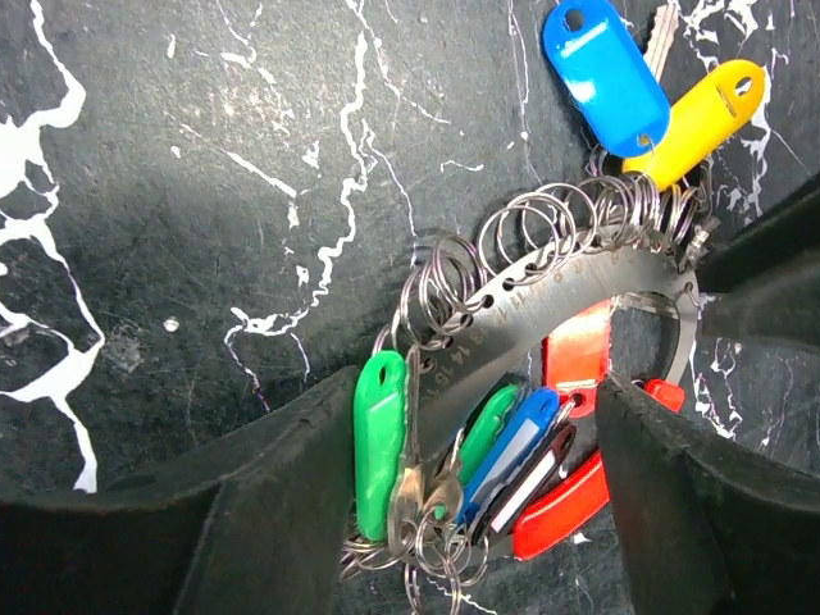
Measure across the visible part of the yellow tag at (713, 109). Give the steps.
True size ≈ 4.4 cm
Opposite edges: (643, 172), (761, 67)
Apparent size = √((761 − 643)² + (172 − 67)²) = 158 px
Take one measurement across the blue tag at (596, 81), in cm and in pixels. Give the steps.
True size ≈ 2.2 cm
Opposite edges: (572, 96), (640, 55)
Apparent size = √((640 − 572)² + (96 − 55)²) = 79 px
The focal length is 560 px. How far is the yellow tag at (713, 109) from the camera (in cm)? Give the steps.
Depth = focal length × true size / apparent size = 560 × 4.4 / 158 = 15.6 cm
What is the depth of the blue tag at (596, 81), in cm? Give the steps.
Depth = focal length × true size / apparent size = 560 × 2.2 / 79 = 15.6 cm
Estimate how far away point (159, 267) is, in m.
0.124
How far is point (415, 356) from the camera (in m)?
0.144
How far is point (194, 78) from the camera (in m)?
0.121
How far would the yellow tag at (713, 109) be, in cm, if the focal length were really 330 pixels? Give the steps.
Depth = focal length × true size / apparent size = 330 × 4.4 / 158 = 9.2 cm
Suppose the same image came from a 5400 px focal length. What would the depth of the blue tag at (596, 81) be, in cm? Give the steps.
Depth = focal length × true size / apparent size = 5400 × 2.2 / 79 = 150.4 cm
